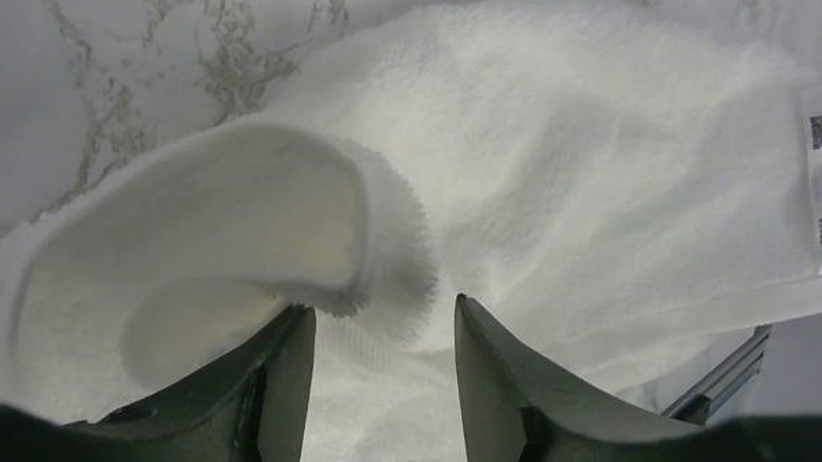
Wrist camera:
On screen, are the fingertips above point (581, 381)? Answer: Yes.
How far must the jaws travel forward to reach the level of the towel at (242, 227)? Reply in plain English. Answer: Moving straight along its axis, the tool tip reaches the level of the towel at (242, 227) after 1.6 centimeters.
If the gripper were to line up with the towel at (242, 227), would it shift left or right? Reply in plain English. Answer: Measured against the claw, the towel at (242, 227) lies left.
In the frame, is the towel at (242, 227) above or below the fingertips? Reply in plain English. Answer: The towel at (242, 227) appears above the fingertips in the frame.
